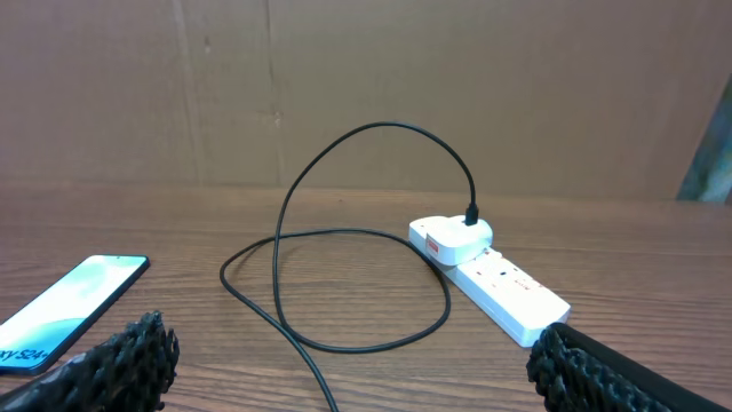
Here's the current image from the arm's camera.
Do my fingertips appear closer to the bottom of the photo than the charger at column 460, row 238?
yep
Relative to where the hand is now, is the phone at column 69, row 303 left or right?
left
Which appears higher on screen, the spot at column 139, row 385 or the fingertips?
the fingertips
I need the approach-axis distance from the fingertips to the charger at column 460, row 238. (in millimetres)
about 267 millimetres
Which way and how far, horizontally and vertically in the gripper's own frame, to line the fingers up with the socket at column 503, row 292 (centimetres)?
right by 13.4 centimetres, down by 15.2 centimetres
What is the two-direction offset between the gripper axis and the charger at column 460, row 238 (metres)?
right by 0.100 metres, down by 0.122 metres
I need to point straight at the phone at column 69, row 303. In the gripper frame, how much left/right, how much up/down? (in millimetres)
left by 289 millimetres, down by 167 millimetres
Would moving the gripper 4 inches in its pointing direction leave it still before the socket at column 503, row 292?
yep
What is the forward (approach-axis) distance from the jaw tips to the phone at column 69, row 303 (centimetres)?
about 21.3 centimetres
